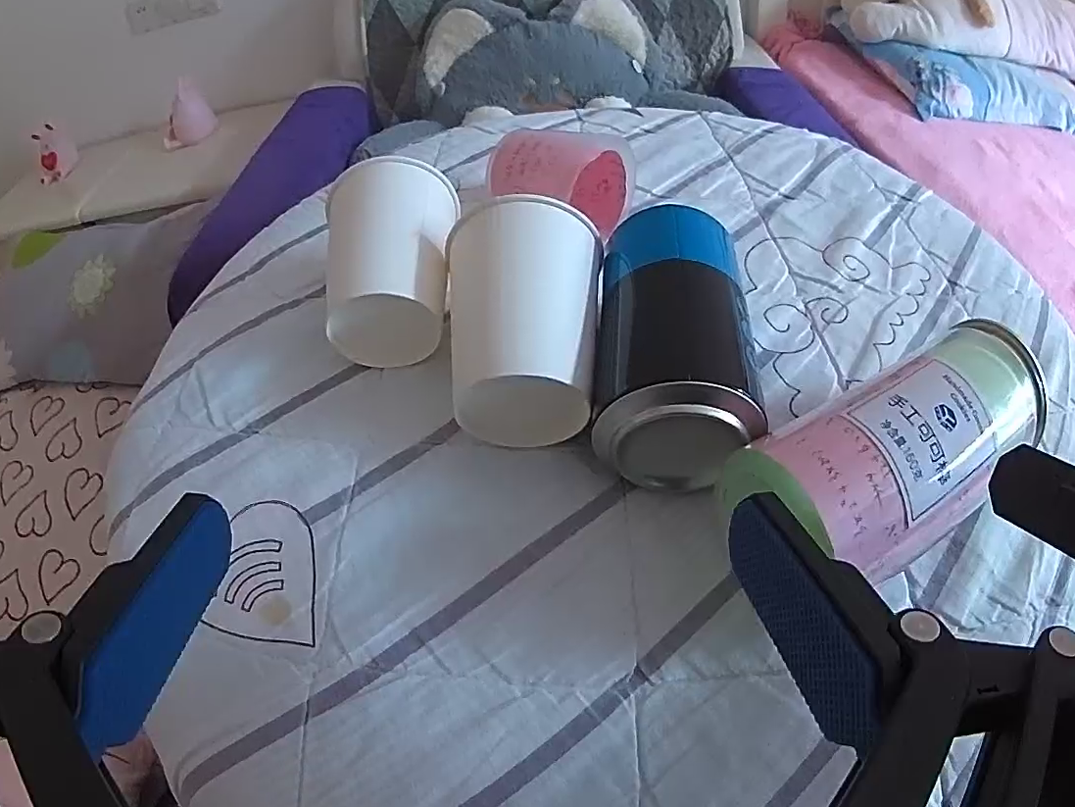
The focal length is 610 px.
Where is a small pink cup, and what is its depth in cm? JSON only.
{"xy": [568, 168], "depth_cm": 30.9}
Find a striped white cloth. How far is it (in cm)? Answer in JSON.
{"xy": [489, 659], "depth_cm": 17.7}
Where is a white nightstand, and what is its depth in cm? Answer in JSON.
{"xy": [117, 178], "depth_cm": 114.6}
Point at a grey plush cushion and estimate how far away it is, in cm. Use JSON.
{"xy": [539, 70], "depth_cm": 87.1}
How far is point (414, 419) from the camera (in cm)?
25.9
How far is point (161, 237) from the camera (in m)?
0.94
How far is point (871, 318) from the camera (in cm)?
26.7
